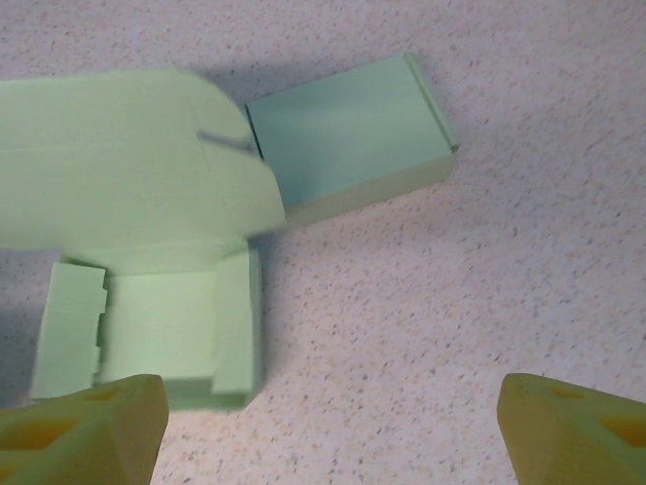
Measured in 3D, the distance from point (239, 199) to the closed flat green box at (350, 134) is 0.120 m.
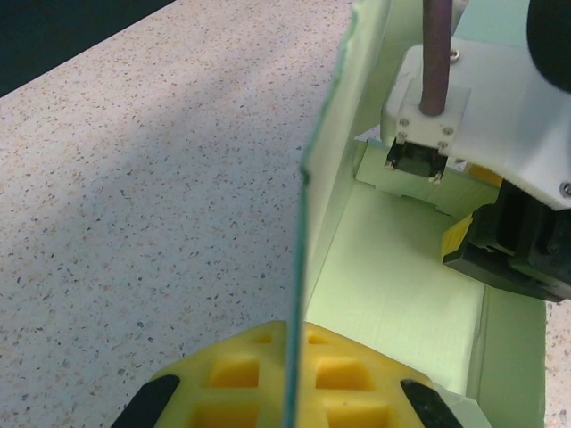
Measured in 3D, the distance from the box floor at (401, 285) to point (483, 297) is 0.050 m.
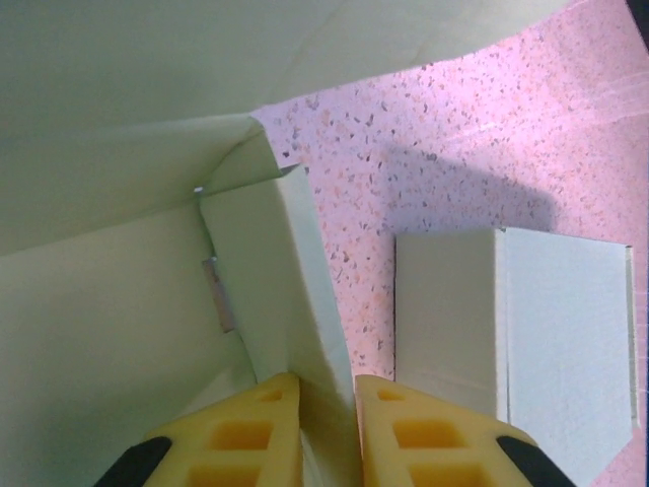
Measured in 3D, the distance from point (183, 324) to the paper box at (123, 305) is 0.014 m.
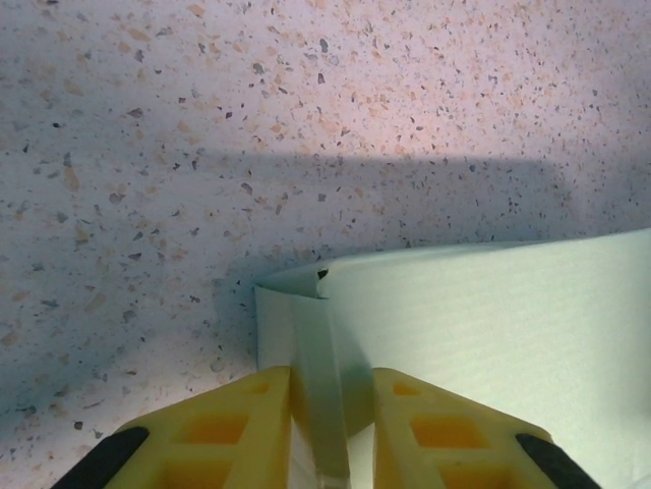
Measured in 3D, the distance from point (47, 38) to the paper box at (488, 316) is 0.136 m.
